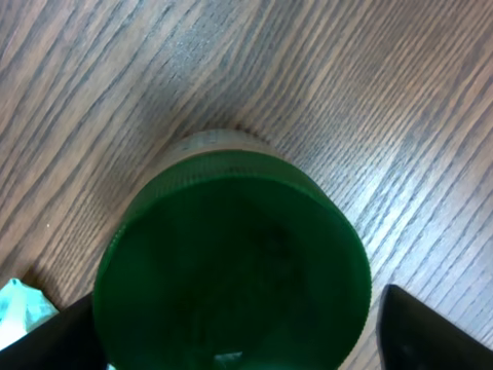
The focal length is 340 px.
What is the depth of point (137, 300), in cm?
7.4
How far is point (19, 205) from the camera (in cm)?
14.9
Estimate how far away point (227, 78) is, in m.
0.14
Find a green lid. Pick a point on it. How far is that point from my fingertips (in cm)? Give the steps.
Where the fingertips would meet: pixel (240, 304), depth ≈ 9.5 cm
Green lid: pixel (232, 288), depth ≈ 7.6 cm
Ahead = object depth − fingertip depth = 7.6 − 9.5 = -1.9 cm
Right of the fingertips ≈ -0.2 cm
Down from the fingertips ≈ -1.1 cm
Total distance = √(ahead² + right² + down²) = √((-1.9)² + (-0.2)² + (-1.1)²) = 2.2 cm
